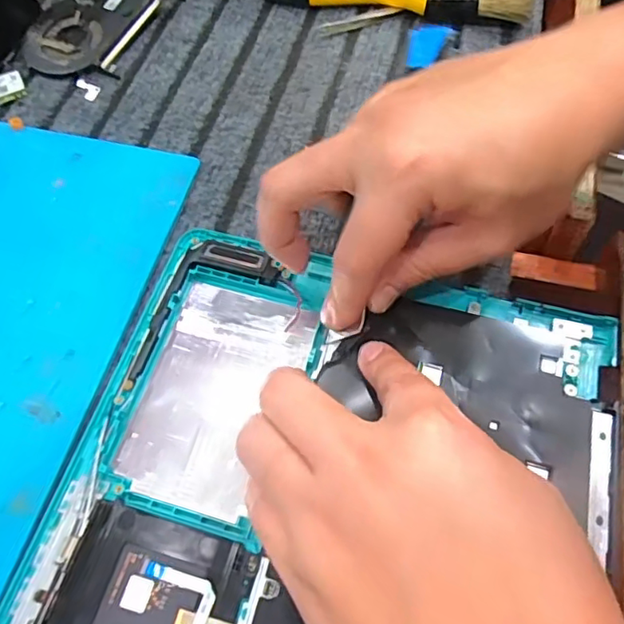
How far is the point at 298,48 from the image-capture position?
1.279 ft

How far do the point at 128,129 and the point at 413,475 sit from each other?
0.952ft

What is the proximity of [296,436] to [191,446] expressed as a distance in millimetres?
84

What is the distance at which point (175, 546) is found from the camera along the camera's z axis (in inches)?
9.70

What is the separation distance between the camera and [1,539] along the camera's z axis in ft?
0.821

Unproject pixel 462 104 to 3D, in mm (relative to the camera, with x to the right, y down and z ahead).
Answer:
(59, -81, 216)

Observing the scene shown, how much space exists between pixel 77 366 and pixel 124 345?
0.024 meters

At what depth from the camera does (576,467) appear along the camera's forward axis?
0.829 feet

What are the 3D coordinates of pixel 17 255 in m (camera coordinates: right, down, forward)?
(-0.165, -0.032, 0.314)

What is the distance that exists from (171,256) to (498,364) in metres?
0.180

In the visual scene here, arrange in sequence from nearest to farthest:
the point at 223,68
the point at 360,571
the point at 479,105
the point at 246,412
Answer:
1. the point at 360,571
2. the point at 479,105
3. the point at 246,412
4. the point at 223,68

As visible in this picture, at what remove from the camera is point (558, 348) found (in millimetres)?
282

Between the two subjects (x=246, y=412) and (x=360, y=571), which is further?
(x=246, y=412)

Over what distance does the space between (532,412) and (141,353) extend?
0.188m

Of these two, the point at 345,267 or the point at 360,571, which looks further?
the point at 345,267

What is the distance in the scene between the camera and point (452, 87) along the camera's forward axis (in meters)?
0.222

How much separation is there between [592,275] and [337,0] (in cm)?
26.2

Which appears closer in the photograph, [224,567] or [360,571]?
[360,571]

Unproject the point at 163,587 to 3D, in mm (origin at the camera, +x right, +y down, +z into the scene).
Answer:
(-61, 112, 240)

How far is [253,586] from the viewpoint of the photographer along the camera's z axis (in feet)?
0.786

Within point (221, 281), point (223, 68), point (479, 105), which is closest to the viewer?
point (479, 105)

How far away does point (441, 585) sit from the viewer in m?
0.160

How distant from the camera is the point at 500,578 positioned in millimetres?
159
